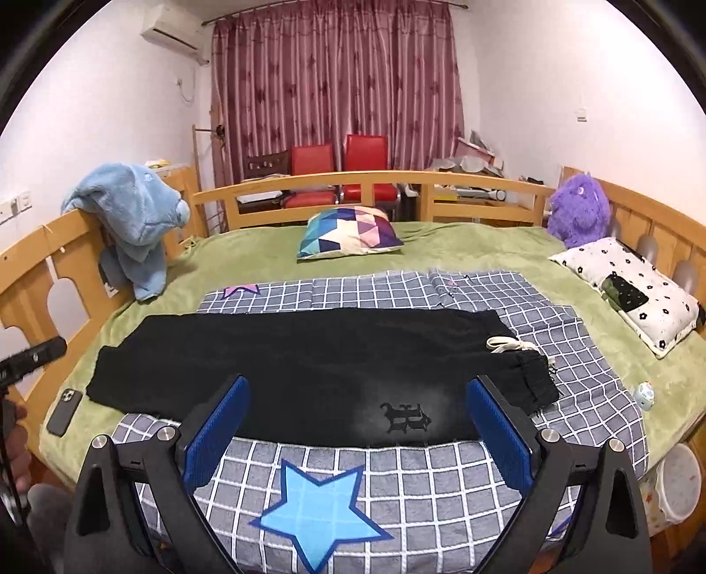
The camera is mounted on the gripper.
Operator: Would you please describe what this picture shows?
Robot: A gripper with blue pads is held over a bed where a black garment lies on a grey and white checked cloth, with pillows, wooden rails and a curtain beyond.
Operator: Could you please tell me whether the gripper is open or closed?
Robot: The gripper is open.
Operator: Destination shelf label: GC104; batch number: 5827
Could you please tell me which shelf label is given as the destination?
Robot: The destination shelf label is GC104.
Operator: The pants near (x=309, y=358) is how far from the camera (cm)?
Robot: It's 49.0 centimetres away.
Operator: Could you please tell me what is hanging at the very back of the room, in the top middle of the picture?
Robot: A pinkish-purple patterned curtain
